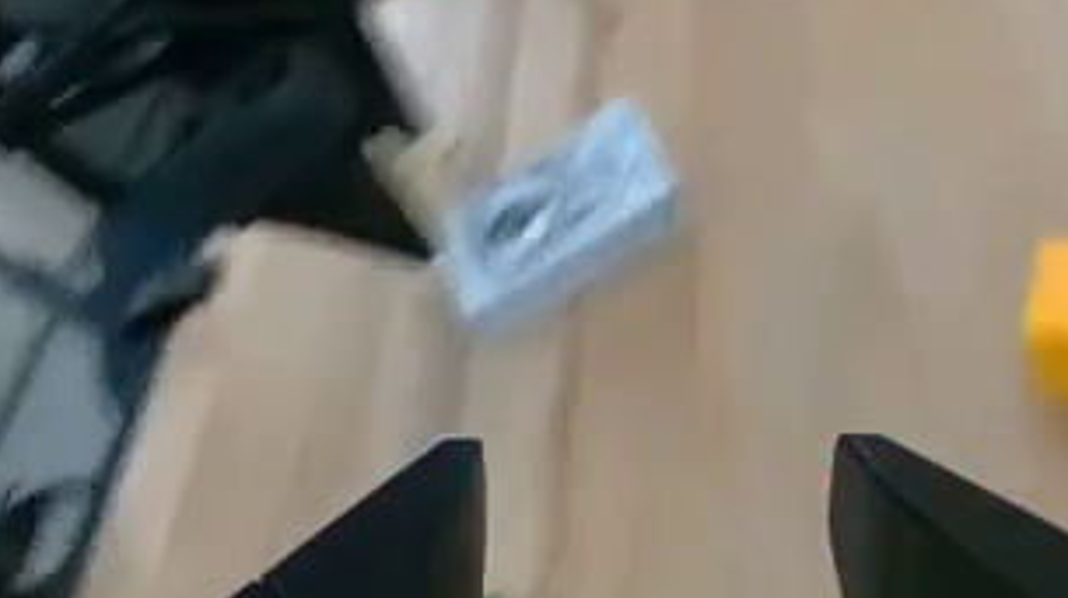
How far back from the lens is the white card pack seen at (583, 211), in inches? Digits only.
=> 16.7
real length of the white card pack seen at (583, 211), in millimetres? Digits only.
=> 95
